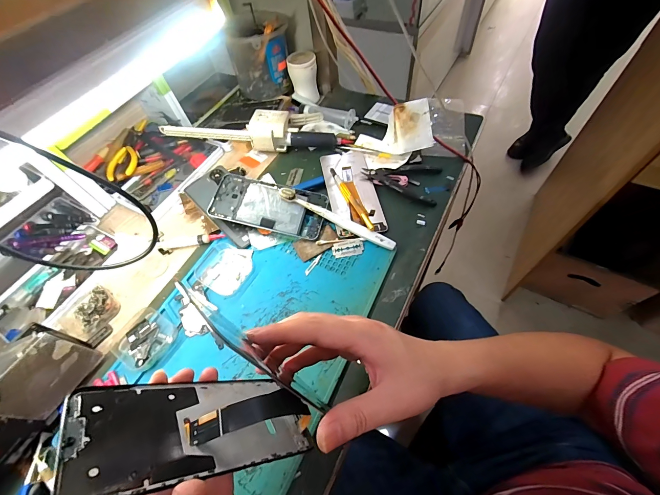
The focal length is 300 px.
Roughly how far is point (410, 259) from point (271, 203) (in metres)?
0.215

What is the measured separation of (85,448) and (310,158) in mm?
457

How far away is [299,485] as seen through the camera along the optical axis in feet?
0.921

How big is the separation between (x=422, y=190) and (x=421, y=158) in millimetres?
65

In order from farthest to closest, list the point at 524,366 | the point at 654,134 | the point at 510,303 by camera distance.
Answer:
the point at 510,303 > the point at 654,134 > the point at 524,366

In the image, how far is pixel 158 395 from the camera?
8.52 inches

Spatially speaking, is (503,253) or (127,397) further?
(503,253)

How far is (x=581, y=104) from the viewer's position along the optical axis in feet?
4.487

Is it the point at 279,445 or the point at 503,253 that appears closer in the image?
the point at 279,445

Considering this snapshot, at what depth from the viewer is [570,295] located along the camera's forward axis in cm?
104.1

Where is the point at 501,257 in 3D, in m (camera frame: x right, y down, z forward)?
(0.740, 0.043, 1.280)

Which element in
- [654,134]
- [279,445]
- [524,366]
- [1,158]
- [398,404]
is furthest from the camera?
[654,134]

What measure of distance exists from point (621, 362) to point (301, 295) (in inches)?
13.34

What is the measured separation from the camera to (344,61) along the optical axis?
1.867ft

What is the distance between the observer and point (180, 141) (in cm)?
55.1

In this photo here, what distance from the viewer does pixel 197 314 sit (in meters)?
0.380

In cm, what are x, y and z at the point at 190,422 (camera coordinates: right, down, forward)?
(-9.8, 12.3, 20.9)

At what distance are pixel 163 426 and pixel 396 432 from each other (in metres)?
0.704

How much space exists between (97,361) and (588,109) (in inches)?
71.70

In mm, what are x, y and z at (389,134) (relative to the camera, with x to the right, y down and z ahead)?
(101, -193, 509)

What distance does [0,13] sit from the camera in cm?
20.2

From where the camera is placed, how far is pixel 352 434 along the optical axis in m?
0.188

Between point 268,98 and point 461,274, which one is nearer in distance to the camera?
point 268,98
